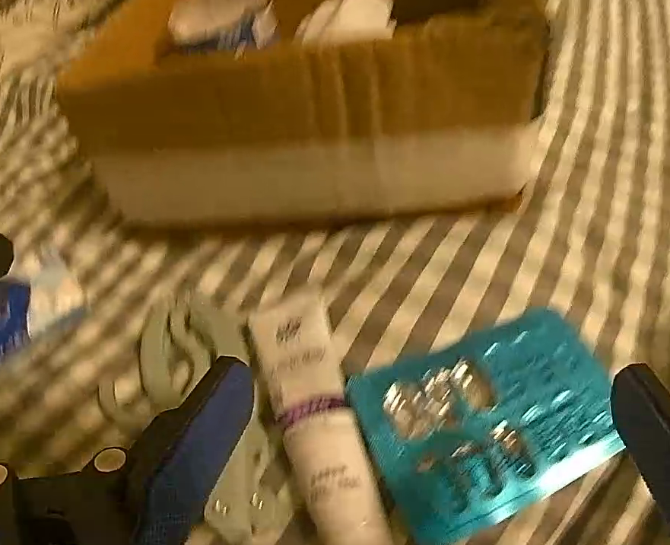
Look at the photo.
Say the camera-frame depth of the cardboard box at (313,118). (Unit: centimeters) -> Approximately 17.1 centimetres.
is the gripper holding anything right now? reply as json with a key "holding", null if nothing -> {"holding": null}
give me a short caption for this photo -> A gripper hovers over a white tube, a teal blister pack and a pale green cable-like item on checked fabric, with an open cardboard box behind.
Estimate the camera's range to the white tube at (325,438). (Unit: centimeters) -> Approximately 15.0 centimetres.
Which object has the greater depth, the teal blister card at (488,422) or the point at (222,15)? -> The point at (222,15).
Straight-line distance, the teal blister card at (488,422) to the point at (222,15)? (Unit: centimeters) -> Approximately 23.6 centimetres.
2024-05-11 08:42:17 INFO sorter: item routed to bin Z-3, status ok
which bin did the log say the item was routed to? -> bin Z-3
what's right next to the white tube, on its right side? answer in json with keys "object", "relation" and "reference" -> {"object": "teal blister pack", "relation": "right of", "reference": "white tube"}
